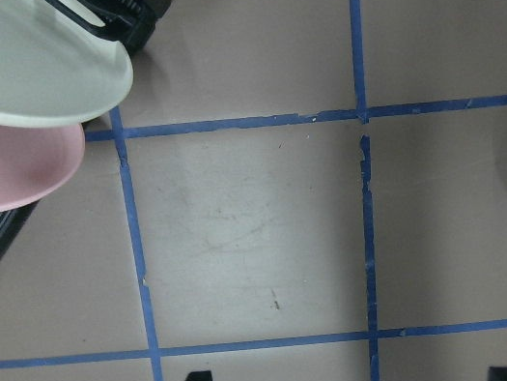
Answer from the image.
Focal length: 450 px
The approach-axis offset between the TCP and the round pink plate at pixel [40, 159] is 21.9 cm.
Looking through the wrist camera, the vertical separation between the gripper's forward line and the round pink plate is 8.5 cm up.
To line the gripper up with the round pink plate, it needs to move 23.8 cm to the left.
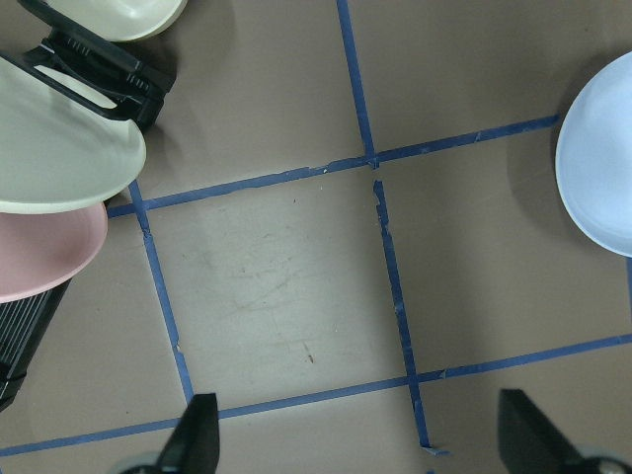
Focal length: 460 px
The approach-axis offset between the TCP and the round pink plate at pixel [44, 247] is 22.7 cm.
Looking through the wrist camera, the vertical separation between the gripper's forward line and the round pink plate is 2.6 cm up.
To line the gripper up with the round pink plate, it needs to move 24.2 cm to the left.
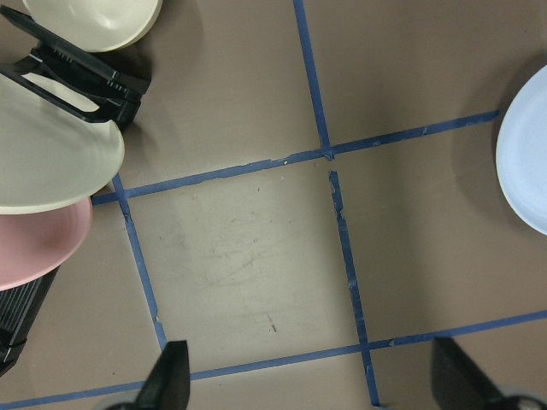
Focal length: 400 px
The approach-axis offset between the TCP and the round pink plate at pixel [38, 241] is 21.1 cm.
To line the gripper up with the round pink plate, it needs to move 23.5 cm to the left.
